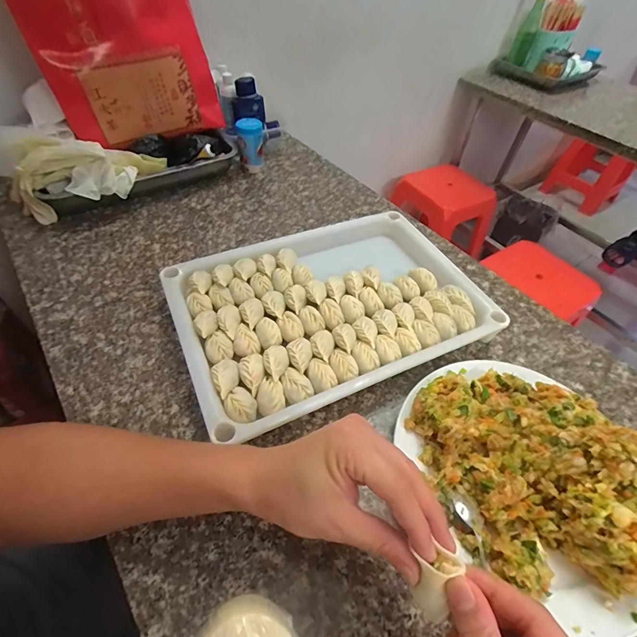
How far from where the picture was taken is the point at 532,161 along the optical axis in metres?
1.985

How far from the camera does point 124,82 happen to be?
60.5cm

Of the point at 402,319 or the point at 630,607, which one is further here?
the point at 402,319

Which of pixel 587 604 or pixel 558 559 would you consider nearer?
pixel 587 604

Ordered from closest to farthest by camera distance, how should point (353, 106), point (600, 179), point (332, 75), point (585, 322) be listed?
point (332, 75) → point (353, 106) → point (585, 322) → point (600, 179)

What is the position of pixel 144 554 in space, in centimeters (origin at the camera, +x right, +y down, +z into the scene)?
(-15.1, 20.4, 30.5)

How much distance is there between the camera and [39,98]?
595mm

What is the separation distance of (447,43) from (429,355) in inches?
51.05

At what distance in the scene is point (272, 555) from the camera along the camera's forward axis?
1.018ft

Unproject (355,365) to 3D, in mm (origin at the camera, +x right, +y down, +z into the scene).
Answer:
(41, 53, 393)

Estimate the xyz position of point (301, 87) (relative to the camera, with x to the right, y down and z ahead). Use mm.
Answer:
(-47, -657, 1001)

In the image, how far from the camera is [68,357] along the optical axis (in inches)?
16.76

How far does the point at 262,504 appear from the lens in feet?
0.840

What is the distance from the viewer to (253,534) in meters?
0.318

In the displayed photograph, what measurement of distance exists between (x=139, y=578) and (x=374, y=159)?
1.417m

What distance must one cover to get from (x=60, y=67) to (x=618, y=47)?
240.2 cm

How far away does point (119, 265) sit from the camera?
538mm

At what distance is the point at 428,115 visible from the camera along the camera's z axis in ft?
4.435

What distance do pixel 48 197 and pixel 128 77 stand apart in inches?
9.62

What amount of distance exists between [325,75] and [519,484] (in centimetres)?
113.8

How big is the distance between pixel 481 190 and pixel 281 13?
0.851 metres

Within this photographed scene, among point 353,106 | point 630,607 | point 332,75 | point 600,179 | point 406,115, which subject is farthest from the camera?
point 600,179

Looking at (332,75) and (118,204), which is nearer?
(118,204)
